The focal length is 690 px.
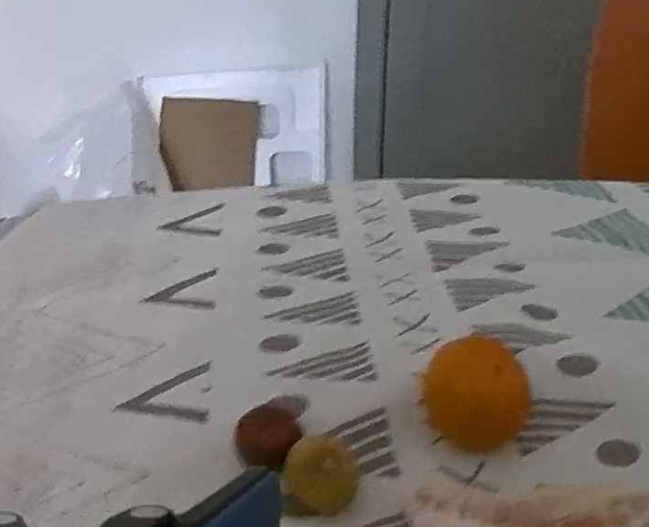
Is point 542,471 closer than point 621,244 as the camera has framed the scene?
Yes

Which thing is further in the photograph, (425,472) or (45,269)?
(45,269)

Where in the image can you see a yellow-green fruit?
(321, 474)

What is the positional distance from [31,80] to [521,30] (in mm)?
1238

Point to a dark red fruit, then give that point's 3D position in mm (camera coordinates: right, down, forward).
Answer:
(266,434), at (-22, 61, 243)

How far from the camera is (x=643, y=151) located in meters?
0.647

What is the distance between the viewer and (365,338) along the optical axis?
12.30 inches

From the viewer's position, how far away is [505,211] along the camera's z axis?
0.431m

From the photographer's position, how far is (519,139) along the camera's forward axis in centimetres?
168.7

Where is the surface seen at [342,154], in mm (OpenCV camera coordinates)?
(42, -273, 1722)

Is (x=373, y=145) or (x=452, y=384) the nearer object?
(x=452, y=384)

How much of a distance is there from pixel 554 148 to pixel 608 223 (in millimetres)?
1371

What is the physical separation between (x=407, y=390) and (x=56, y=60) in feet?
5.291

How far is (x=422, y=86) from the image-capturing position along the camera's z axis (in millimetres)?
1636

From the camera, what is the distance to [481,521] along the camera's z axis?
0.205m

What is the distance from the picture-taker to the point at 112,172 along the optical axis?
4.935ft

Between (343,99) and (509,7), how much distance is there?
462 millimetres

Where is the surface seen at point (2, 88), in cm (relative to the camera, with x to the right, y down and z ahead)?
(-86.4, -45.8, 162.0)

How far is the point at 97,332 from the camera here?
13.16 inches
